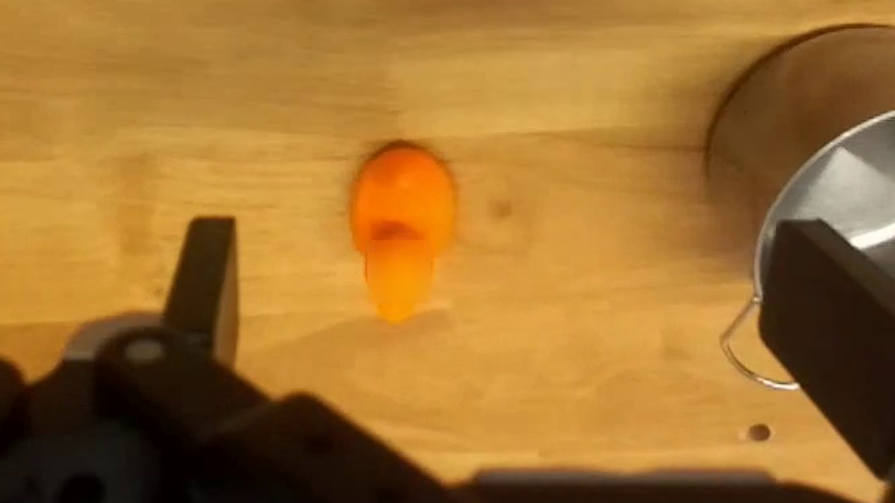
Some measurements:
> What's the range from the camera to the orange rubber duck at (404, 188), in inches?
The depth is 13.4 in.
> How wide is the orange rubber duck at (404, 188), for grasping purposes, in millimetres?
It measures about 35 mm.
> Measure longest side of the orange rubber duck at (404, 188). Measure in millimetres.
Probably 63 mm.
